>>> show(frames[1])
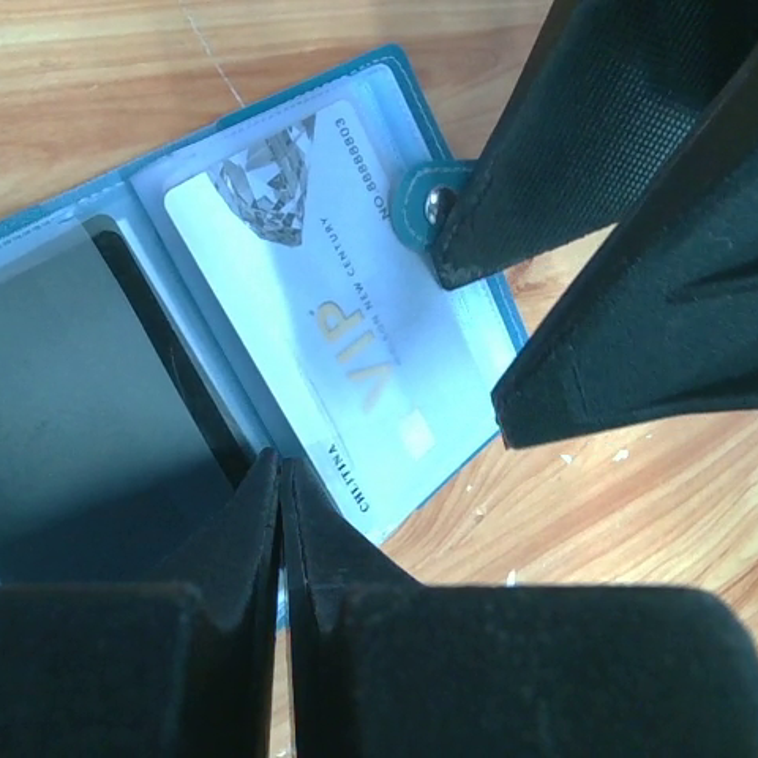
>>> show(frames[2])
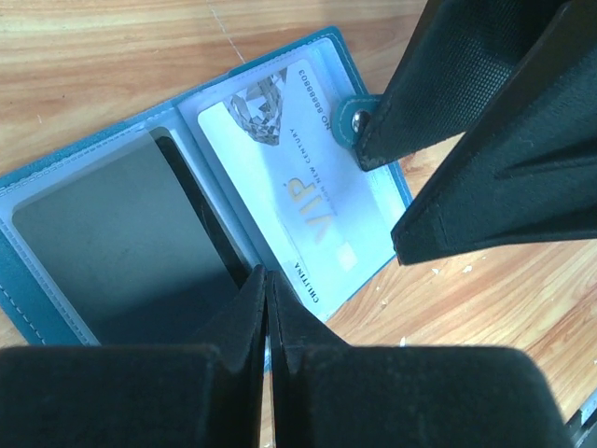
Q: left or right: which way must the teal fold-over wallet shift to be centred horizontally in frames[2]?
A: right
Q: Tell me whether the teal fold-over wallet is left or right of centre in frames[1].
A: left
